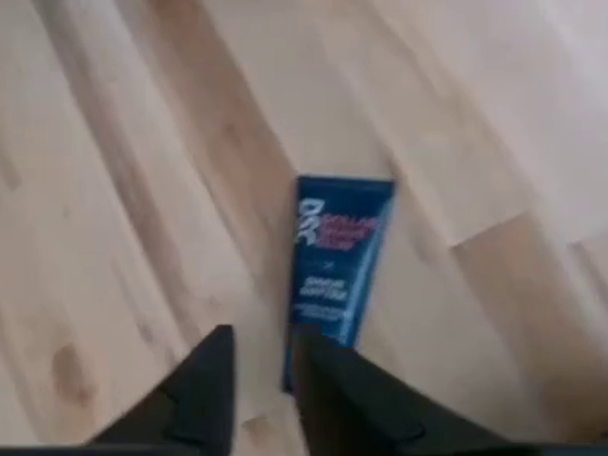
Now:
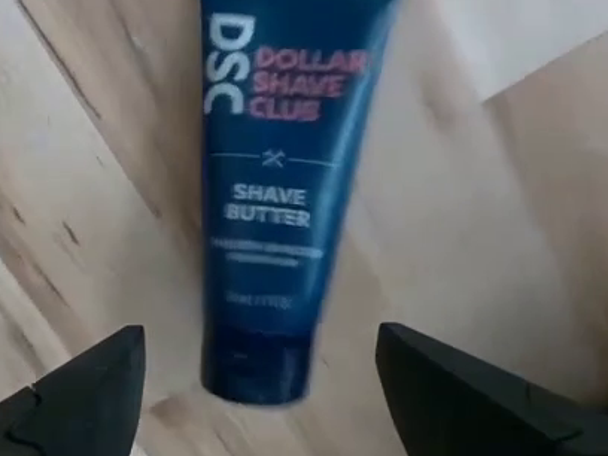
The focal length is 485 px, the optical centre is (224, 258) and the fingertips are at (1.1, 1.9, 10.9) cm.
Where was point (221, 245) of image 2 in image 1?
[298, 307]
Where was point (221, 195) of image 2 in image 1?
[300, 282]
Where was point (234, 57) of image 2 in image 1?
[311, 218]
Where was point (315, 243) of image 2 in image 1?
[348, 308]
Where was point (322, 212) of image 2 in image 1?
[354, 293]
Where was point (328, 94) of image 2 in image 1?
[358, 237]
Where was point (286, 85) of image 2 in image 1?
[336, 232]
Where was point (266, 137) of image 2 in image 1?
[325, 255]
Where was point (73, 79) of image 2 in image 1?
[229, 228]
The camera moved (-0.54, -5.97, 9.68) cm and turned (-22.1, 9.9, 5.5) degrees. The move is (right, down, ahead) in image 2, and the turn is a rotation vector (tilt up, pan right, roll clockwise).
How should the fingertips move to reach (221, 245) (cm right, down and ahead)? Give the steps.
Same point in image 1: (298, 307)
Lens distortion: small
With the camera's turn undone = (298, 307) rotated by (22.1, -9.9, -5.5) degrees = (209, 113)
Shift in y = 113 - 245 = -132 px
Pixels from centre = 113 - 258 = -145 px
Depth = (focal length * move down - pixels from centre * move ahead) / shift = (485 * (-5.97) - (-145) * 9.68) / (-132) = (-2895.45 - (-1403.6)) / (-132) = -1491.85 / (-132) = 11.3 cm
Right of the camera = (x - centre x) * depth / focal length = (221 - 224) * 11.3 / 485 = -0.1 cm
Down from the camera = (y - centre y) * depth / focal length = (245 - 258) * 11.3 / 485 = -0.3 cm
From the fingertips = (right, down, depth) - fingertips = (-0.1, -0.3, 11.3) - (1.1, 1.9, 10.9) = (-1.2, -2.2, 0.4) cm
Is that point where the fingertips would close? no
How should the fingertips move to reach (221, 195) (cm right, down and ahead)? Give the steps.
Same point in image 1: (300, 282)
Lens distortion: small
With the camera's turn undone = (300, 282) rotated by (22.1, -9.9, -5.5) degrees = (209, 85)
Shift in y = 85 - 195 = -110 px
Pixels from centre = 85 - 258 = -173 px
Depth = (focal length * move down - pixels from centre * move ahead) / shift = (485 * (-5.97) - (-173) * 9.68) / (-110) = (-2895.45 - (-1674.64)) / (-110) = -1220.81 / (-110) = 11.1 cm
Right of the camera = (x - centre x) * depth / focal length = (221 - 224) * 11.1 / 485 = -0.1 cm
Down from the camera = (y - centre y) * depth / focal length = (195 - 258) * 11.1 / 485 = -1.4 cm
From the fingertips = (right, down, depth) - fingertips = (-0.1, -1.4, 11.1) - (1.1, 1.9, 10.9) = (-1.2, -3.3, 0.2) cm
Is that point where the fingertips would close? no
